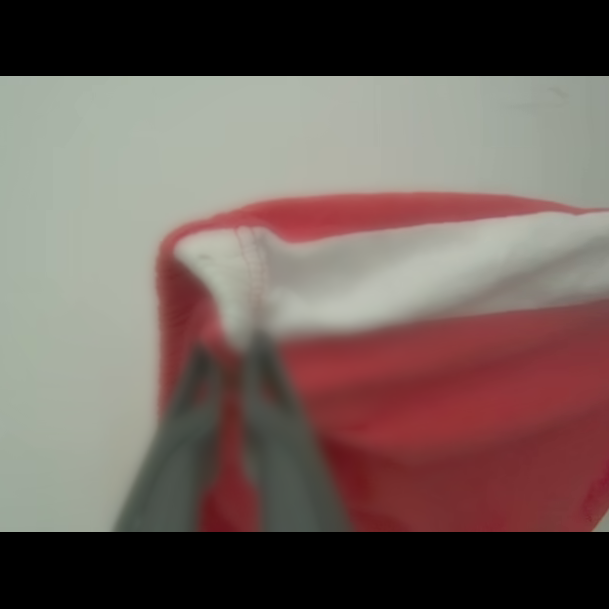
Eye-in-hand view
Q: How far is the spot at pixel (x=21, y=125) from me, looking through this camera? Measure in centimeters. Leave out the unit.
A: 24.8
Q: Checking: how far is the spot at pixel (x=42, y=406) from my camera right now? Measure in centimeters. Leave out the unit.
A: 27.6
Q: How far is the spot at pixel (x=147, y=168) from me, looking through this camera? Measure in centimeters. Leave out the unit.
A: 27.9
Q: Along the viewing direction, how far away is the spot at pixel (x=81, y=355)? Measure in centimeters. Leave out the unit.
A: 27.9
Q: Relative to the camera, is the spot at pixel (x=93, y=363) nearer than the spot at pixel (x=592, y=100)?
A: Yes
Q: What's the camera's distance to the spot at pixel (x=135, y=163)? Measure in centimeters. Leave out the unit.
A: 27.6
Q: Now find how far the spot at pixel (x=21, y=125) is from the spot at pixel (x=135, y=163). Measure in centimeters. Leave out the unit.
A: 6.6
